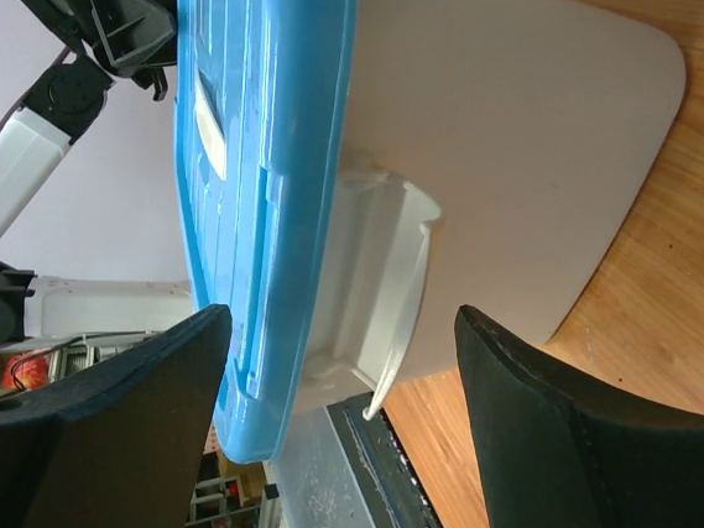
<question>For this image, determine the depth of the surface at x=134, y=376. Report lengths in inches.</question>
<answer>~3.5in</answer>
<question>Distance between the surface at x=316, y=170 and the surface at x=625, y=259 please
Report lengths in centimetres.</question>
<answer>~18.1cm</answer>
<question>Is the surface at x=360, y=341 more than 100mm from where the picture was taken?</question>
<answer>yes</answer>
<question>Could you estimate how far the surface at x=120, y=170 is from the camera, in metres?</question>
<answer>~0.789m</answer>
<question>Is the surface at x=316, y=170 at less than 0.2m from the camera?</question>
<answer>yes</answer>
